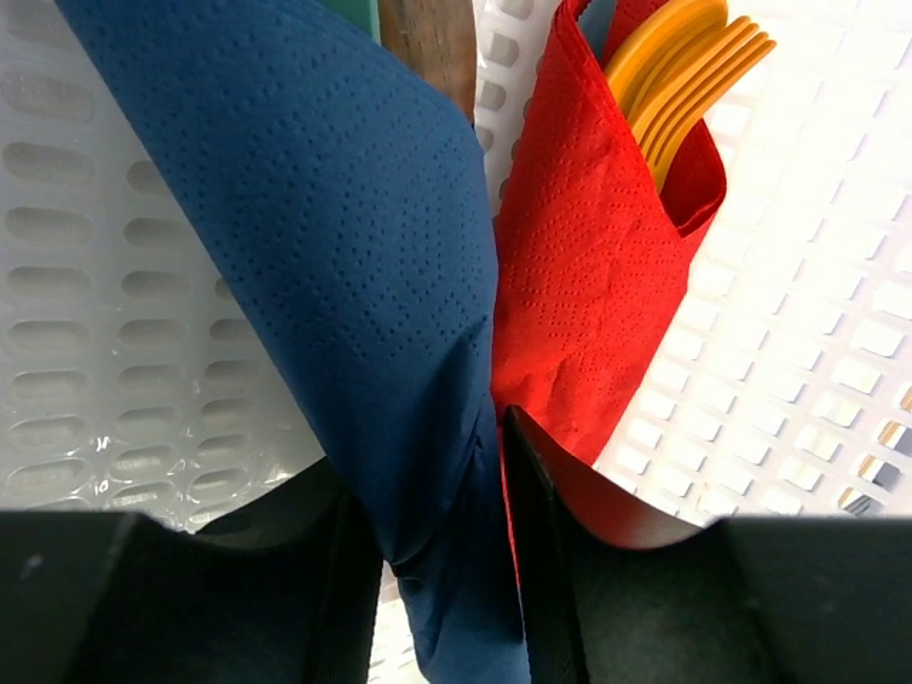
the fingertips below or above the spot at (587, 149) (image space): below
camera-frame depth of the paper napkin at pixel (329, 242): 75 mm
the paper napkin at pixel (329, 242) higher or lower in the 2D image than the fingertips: higher
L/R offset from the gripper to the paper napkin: 14 mm left
